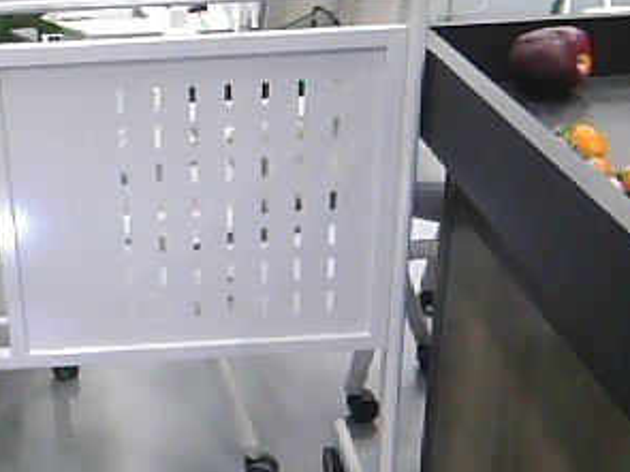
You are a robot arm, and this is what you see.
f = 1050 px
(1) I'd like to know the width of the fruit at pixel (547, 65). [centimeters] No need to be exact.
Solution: 9 cm
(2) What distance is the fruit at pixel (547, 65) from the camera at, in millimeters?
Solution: About 1146 mm from the camera.
